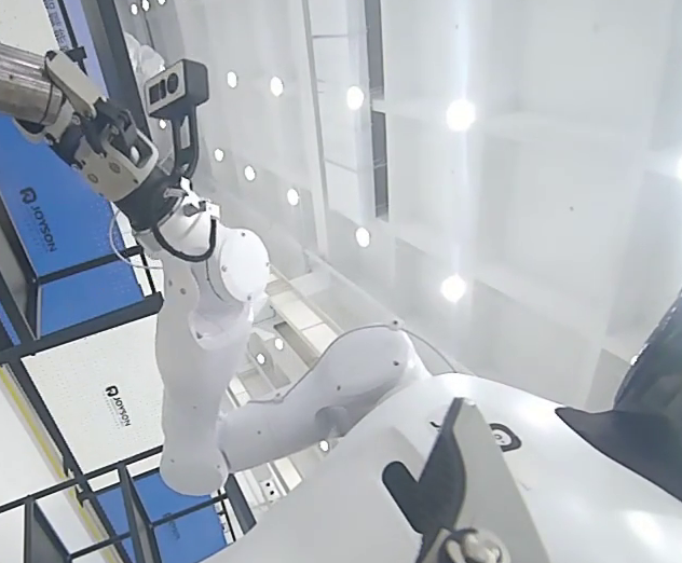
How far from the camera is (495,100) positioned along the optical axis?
4.699 metres

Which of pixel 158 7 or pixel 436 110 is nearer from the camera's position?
pixel 436 110

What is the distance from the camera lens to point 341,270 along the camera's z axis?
21.733 feet

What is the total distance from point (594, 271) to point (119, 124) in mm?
4601

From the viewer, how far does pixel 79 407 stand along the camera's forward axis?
3123 mm

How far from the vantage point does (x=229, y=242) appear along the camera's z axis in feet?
1.742

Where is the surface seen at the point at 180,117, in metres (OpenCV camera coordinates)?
(-0.154, -0.162, 0.518)

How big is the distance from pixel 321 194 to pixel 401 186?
118.2cm

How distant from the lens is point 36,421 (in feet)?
9.514

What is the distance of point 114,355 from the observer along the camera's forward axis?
3.187m

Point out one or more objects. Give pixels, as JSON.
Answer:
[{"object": "cylinder", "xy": [2, 74]}]

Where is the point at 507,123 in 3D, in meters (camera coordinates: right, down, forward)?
(1.238, -1.185, 4.674)

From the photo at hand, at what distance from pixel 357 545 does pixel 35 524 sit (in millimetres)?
1490

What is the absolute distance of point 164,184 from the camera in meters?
0.486

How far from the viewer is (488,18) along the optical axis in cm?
451.2

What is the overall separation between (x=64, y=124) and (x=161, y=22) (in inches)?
309.25

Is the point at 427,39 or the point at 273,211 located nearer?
the point at 427,39

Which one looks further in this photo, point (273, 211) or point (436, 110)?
point (273, 211)
